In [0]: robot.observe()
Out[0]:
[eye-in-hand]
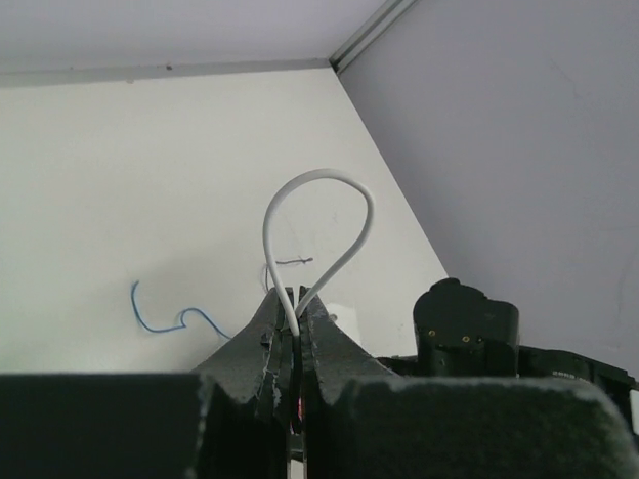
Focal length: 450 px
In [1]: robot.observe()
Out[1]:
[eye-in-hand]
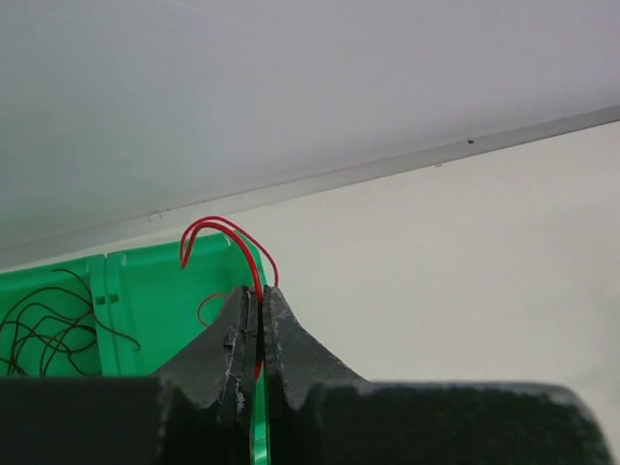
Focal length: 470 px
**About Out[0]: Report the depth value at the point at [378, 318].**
63.4 cm.

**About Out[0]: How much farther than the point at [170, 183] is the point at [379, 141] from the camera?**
33.3 cm.

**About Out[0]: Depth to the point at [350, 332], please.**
59.1 cm.

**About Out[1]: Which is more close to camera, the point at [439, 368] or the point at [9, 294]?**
The point at [9, 294].

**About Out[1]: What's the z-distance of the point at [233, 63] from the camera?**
31.2 cm.

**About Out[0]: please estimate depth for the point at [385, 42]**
77.5 cm.

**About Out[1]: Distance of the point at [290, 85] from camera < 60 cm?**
Yes.

